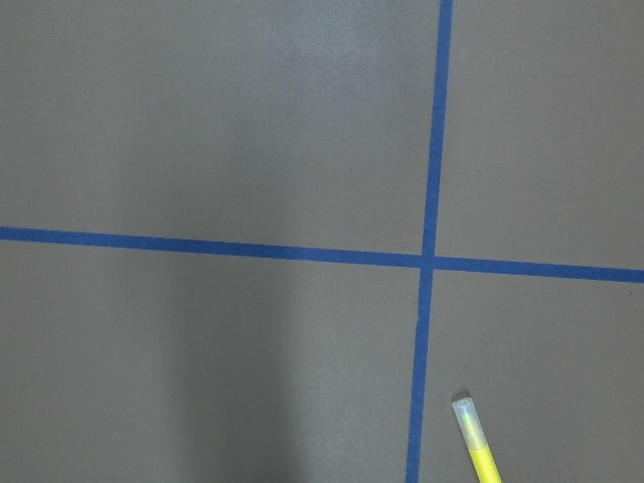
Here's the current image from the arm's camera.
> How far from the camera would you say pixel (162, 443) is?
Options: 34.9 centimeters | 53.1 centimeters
34.9 centimeters
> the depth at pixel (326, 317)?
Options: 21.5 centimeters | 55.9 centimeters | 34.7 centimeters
34.7 centimeters
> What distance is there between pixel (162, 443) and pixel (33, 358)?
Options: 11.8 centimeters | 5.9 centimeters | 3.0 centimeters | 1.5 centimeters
11.8 centimeters
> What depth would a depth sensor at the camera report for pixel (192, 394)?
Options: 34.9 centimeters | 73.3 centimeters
34.9 centimeters
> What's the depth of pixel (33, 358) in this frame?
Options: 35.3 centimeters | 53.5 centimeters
35.3 centimeters
